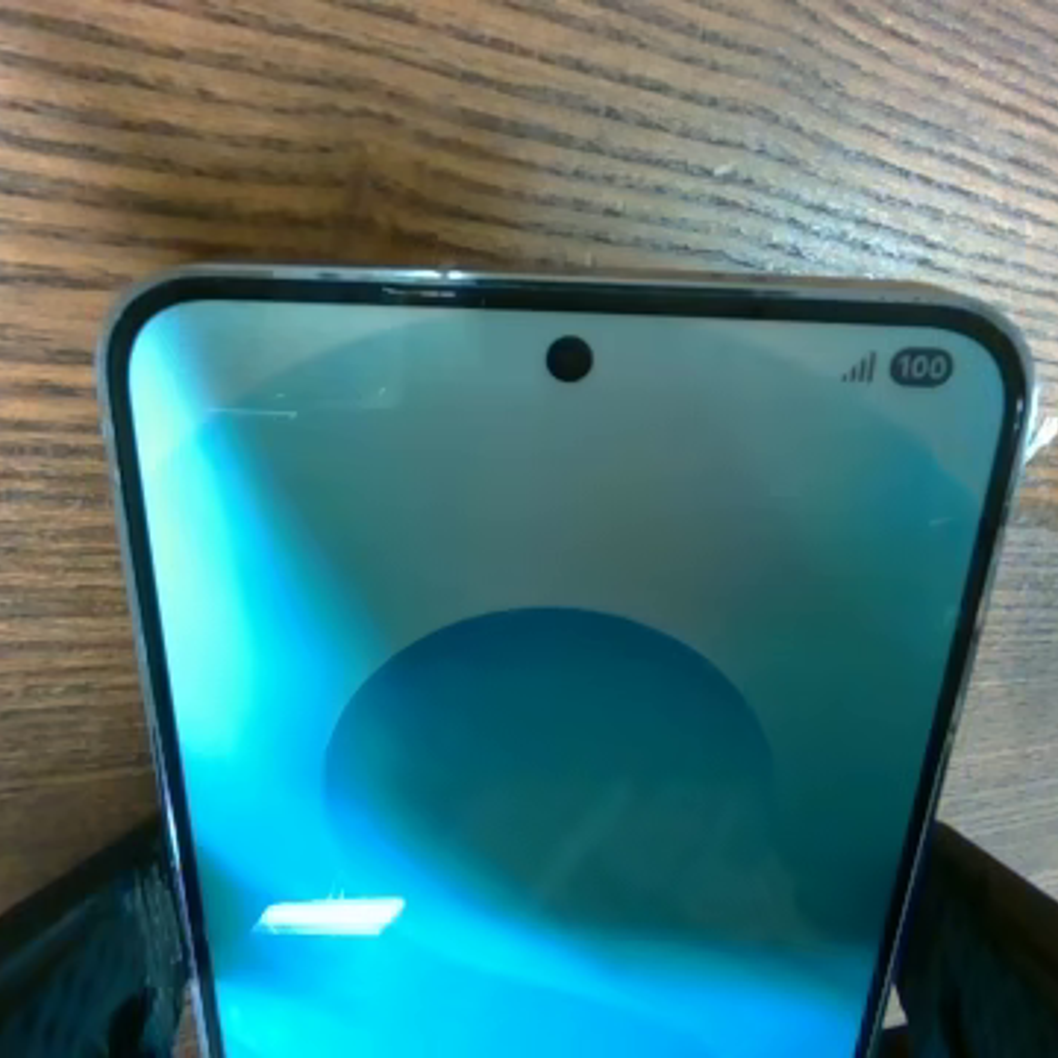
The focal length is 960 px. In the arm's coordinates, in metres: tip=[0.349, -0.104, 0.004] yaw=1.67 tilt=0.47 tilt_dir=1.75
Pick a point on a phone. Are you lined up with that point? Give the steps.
Phone: at (559, 527)
Spot straight below the gripper: (547, 868)
Error right in the image ≈ -0.005 m
Error up in the image ≈ 0.043 m
Image right, in the arm's axes = (cos(yaw), sin(yaw)) = (cos(1.67), sin(1.67)) = (-0.099, 0.995)
Image up, in the arm's axes = (-sin(yaw), cos(yaw)) = (-0.995, -0.099)
Move = error right * image right + error up * image up = -0.005 * (-0.099, 0.995) + 0.043 * (-0.995, -0.099) = (-0.042, -0.009) m
Target = tip + move = (0.349, -0.104) + (-0.042, -0.009) = (0.307, -0.113) m
Length of the move = sqrt((-0.042)^2 + (-0.009)^2) = 0.043 m
Lined up (within 0.02 m)? 0.043 >= 0.02, so no
